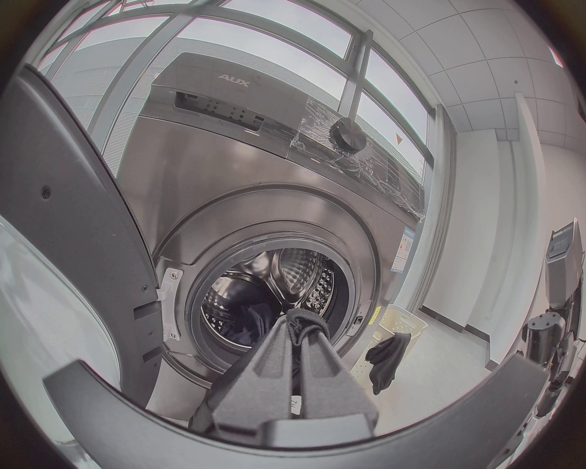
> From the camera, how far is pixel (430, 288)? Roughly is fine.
1.68 metres.
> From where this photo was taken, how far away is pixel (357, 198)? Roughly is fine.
0.25 metres.
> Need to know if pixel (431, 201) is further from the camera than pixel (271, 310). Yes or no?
Yes.
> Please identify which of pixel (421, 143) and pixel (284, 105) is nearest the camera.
Pixel (284, 105).
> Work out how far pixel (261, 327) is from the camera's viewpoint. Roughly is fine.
0.37 metres.
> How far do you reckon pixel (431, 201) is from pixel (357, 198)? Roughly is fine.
1.98 metres.
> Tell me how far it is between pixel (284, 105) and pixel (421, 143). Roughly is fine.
2.17 metres.
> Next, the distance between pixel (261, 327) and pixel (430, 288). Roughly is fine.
2.43 metres.
